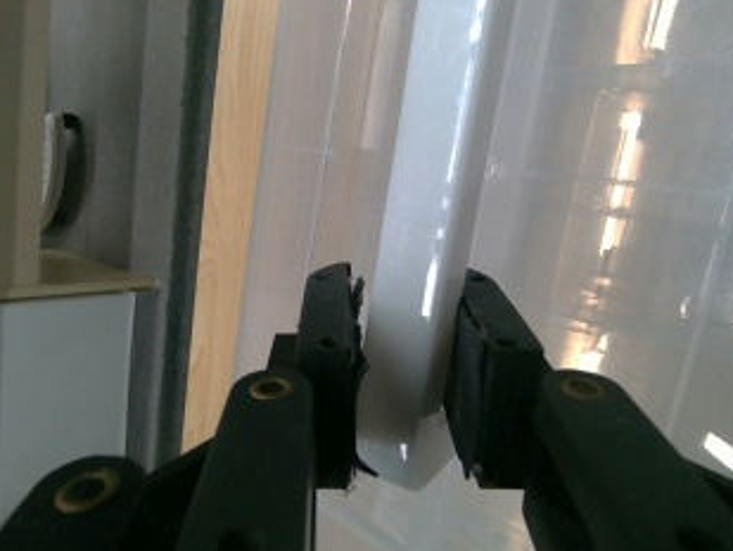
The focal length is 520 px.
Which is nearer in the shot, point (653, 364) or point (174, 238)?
point (653, 364)

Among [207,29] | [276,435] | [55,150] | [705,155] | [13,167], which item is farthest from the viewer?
[55,150]

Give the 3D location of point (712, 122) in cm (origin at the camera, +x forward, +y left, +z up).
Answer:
(25.3, -16.5, 7.3)

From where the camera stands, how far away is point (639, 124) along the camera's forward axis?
270 mm

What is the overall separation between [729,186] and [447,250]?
0.230 m

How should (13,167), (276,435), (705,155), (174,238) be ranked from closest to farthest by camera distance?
(276,435) → (705,155) → (13,167) → (174,238)

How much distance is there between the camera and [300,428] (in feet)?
0.214

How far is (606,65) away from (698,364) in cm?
16.0

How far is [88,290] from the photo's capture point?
52.41 inches

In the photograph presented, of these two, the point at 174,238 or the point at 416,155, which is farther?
the point at 174,238

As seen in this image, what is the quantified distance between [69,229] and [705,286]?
6.312ft

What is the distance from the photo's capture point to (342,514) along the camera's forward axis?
0.388 metres

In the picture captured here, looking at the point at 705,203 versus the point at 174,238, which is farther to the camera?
the point at 174,238

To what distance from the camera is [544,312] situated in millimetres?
301

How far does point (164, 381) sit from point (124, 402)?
12.7 centimetres

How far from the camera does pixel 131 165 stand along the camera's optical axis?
1.530 metres

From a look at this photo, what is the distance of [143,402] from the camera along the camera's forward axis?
1.487 m

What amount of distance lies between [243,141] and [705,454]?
380 mm

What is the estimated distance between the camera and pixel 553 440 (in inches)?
2.65

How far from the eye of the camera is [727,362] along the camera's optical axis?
25.4cm

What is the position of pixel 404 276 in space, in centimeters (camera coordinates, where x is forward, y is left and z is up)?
(9.1, -0.6, 0.0)

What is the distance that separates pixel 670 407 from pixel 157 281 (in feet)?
4.710

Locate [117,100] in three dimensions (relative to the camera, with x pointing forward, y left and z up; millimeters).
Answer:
(1555, 774, 541)
